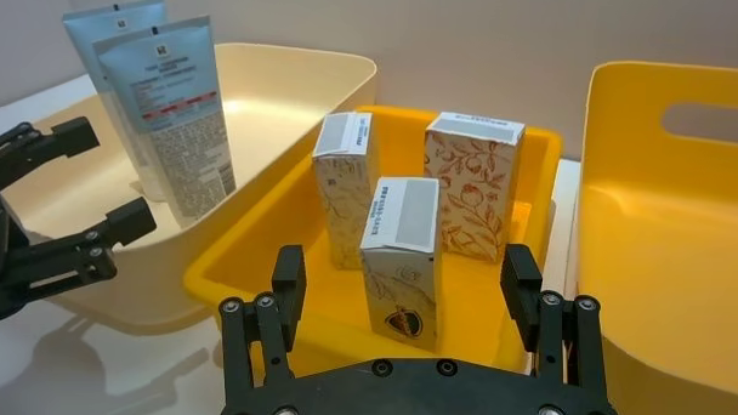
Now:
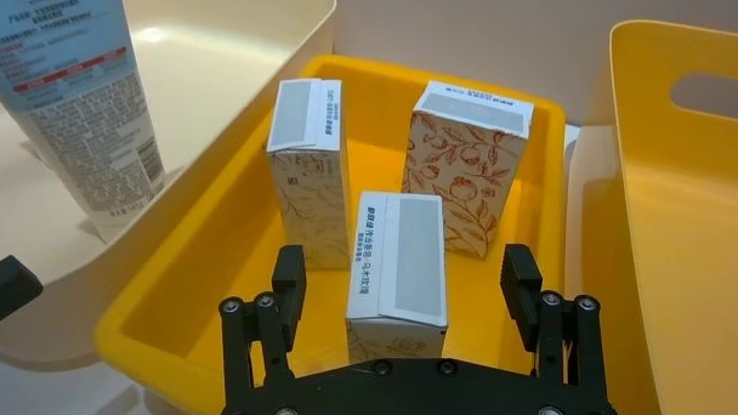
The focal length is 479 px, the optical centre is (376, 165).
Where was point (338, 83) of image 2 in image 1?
[369, 114]
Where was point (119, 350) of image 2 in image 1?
[201, 285]
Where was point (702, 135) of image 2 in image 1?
[700, 160]
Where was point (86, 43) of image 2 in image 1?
[190, 87]
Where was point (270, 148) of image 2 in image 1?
[314, 155]
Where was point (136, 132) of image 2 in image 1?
[218, 156]
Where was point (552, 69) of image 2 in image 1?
[563, 114]
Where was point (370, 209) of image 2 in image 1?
[385, 187]
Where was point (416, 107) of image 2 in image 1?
[428, 127]
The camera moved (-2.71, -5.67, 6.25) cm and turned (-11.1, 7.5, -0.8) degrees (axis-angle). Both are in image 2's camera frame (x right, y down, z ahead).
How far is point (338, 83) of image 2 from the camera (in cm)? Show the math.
Match in image 1: (369, 114)
Lens distortion: small
With the camera's turn undone = (369, 114) rotated by (11.1, -7.5, 0.8) degrees = (305, 15)
Parallax in y = 15 − 83 = -68 px
Pixels from centre = 15 − 165 = -150 px
Depth = (focal length × move down − pixels from centre × move ahead) / parallax = (479 × (-5.67) − (-150) × 6.25) / (-68) = (-2715.93 − (-937.5)) / (-68) = -1778.43 / (-68) = 26.2 cm
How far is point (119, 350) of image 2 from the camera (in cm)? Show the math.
Match in image 1: (201, 285)
Lens distortion: small
With the camera's turn undone = (201, 285) rotated by (11.1, -7.5, 0.8) degrees = (131, 191)
Parallax in y = 191 − 350 = -159 px
Pixels from centre = 191 − 165 = 26 px
Depth = (focal length × move down − pixels from centre × move ahead) / parallax = (479 × (-5.67) − 26 × 6.25) / (-159) = (-2715.93 − 162.5) / (-159) = -2878.43 / (-159) = 18.1 cm
